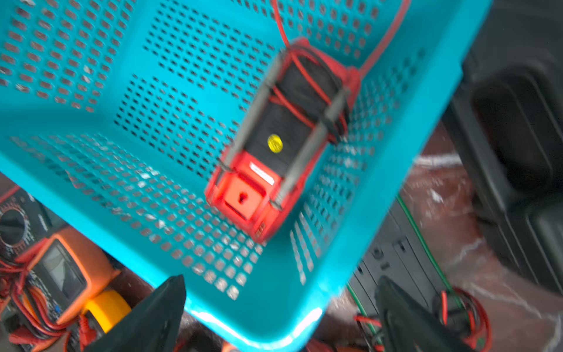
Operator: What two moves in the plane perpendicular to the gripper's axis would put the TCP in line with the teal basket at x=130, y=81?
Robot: left: 7.7 in and up: 2.9 in
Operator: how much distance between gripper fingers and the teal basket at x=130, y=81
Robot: 11.9 in
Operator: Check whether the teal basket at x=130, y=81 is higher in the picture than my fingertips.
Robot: yes
